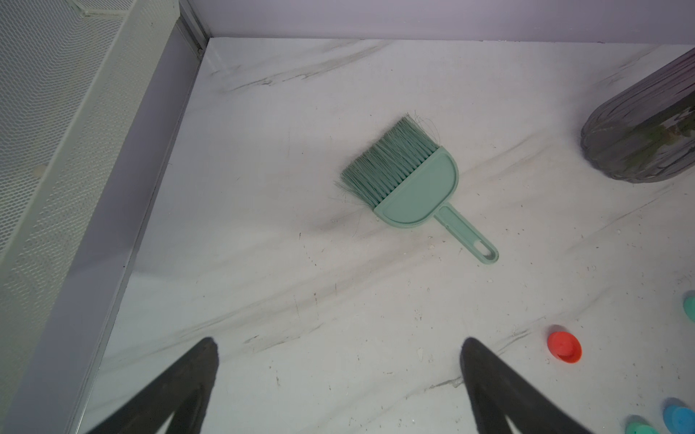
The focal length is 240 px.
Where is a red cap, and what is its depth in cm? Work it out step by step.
Position in the image: (563, 344)
Endpoints: (559, 359), (570, 333)
Size in pixels = √((570 − 559)² + (359 − 333)²) = 28 px
Real size ≈ 2.7 cm
Depth = focal length × real size ÷ size in pixels = 240 × 2.7 ÷ 28 = 23.1 cm
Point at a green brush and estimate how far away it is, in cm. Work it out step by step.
Position in the image: (404, 175)
Endpoints: (371, 146), (495, 260)
Size in pixels = √((495 − 371)² + (260 − 146)²) = 168 px
Real size ≈ 19.4 cm
Depth = focal length × real size ÷ size in pixels = 240 × 19.4 ÷ 168 = 27.7 cm
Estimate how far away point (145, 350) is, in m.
0.270
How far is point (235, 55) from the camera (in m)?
0.398
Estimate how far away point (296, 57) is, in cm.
38.9
